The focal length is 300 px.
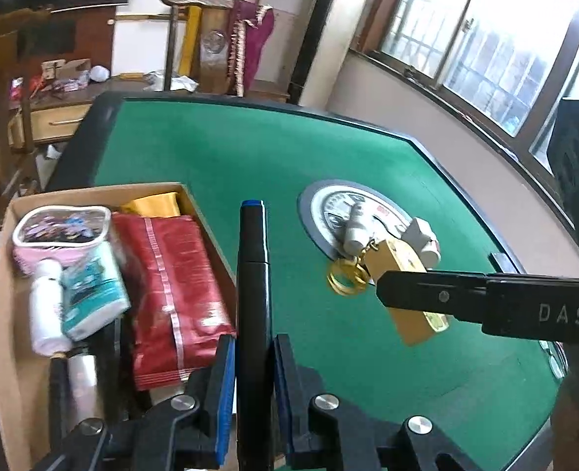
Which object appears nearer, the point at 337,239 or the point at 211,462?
the point at 211,462

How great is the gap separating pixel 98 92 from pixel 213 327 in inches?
77.30

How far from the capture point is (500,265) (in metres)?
0.520

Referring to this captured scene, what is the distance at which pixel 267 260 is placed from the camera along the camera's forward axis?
0.130m

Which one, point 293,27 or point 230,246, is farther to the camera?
point 293,27

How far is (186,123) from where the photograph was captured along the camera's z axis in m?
0.522

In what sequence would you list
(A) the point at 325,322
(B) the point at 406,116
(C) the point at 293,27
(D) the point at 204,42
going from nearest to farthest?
(A) the point at 325,322, (D) the point at 204,42, (B) the point at 406,116, (C) the point at 293,27

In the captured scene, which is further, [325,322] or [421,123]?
[421,123]

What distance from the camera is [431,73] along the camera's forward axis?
5.208 feet

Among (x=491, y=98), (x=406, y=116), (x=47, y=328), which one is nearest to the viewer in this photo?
(x=47, y=328)

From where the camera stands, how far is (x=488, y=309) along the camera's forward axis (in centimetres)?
8.4

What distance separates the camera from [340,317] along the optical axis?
31.3cm

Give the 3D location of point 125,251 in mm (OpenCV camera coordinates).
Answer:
(-136, 11, 226)

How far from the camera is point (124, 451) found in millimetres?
53

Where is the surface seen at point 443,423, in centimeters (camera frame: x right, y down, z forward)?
(17.5, 19.5, 25.2)

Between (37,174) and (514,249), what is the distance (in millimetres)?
1967

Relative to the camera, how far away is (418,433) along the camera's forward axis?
0.201 ft

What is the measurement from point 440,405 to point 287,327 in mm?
197

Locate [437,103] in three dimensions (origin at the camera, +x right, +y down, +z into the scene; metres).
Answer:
(0.826, -0.736, 1.418)

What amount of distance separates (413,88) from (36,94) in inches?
93.08

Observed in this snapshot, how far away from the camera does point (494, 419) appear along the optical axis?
0.879 feet

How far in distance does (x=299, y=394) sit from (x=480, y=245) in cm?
63.2

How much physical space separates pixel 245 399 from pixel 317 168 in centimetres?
47.2
